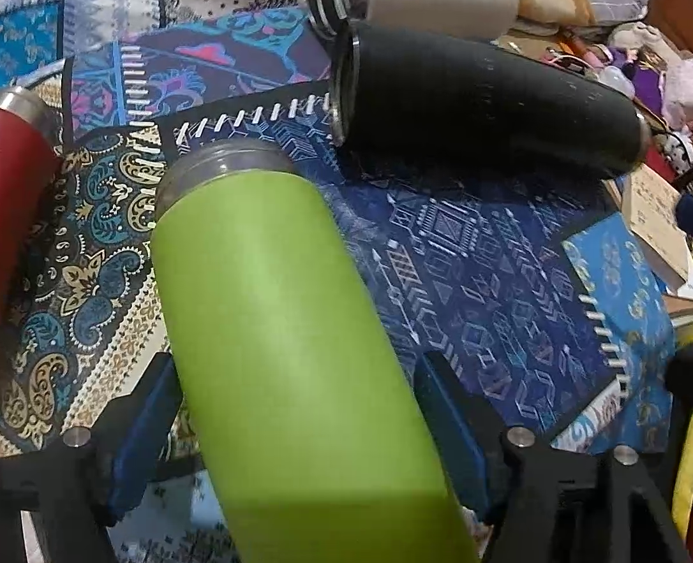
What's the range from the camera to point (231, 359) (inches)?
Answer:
3.4 in
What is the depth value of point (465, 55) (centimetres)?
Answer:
14.6 cm
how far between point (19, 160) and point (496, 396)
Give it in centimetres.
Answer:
21.7 cm
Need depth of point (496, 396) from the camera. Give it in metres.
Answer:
0.152 m
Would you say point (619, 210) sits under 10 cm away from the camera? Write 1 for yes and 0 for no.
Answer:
0
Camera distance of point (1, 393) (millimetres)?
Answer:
109 mm
